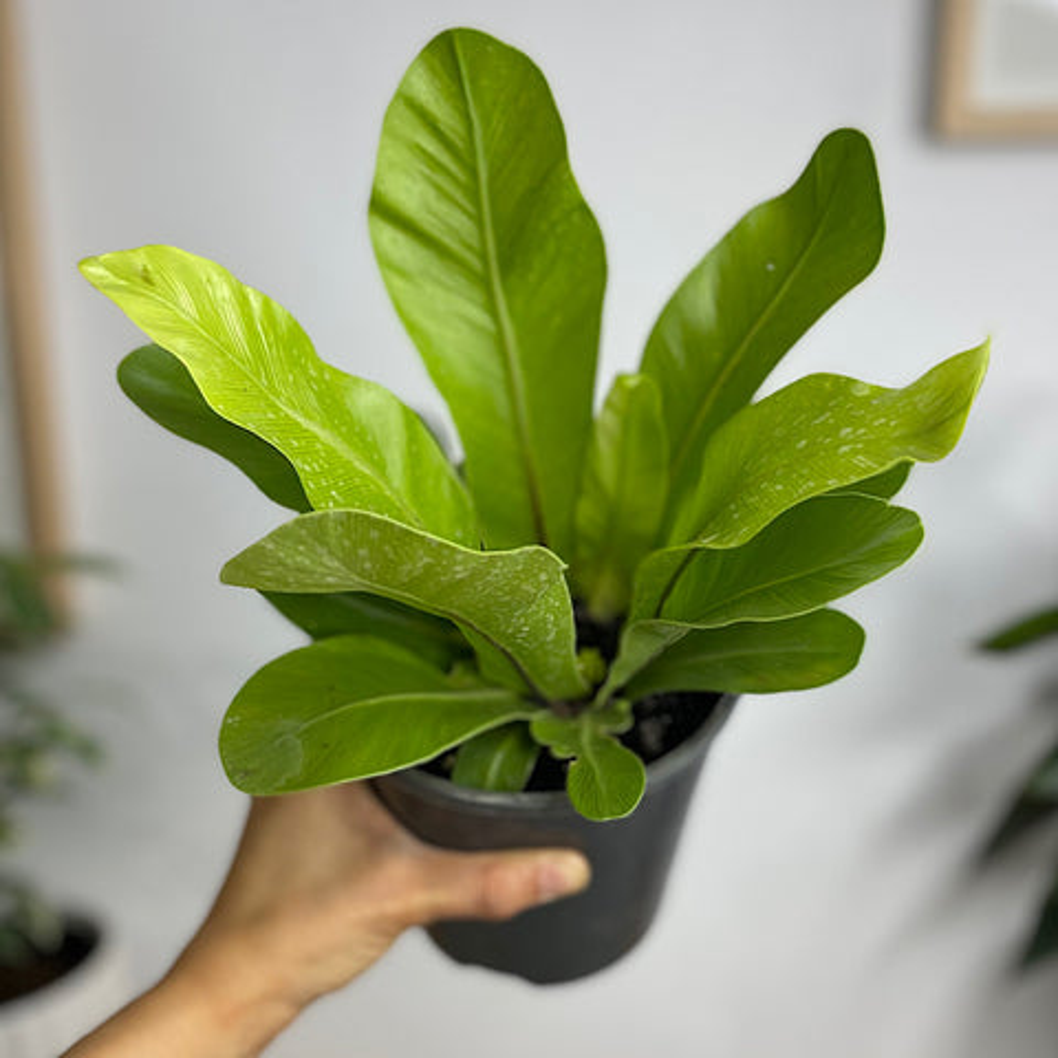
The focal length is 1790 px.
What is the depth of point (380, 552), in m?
0.50
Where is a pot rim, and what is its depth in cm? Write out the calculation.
Position in the image: (558, 794)
Endpoints: (373, 781), (726, 719)
Size in pixels = √((726 − 373)² + (781 − 719)²) = 358 px
True size ≈ 12.6 cm
Distance = focal length × true size ÷ size in pixels = 1790 × 12.6 ÷ 358 = 63.0 cm
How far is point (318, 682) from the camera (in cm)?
61.4
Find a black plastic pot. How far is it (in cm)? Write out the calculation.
Position in the image: (558, 823)
Endpoints: (430, 929), (682, 827)
Size in pixels = √((682 − 430)² + (929 − 827)²) = 272 px
True size ≈ 10.3 cm
Distance = focal length × true size ÷ size in pixels = 1790 × 10.3 ÷ 272 = 67.8 cm
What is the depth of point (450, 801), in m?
0.64
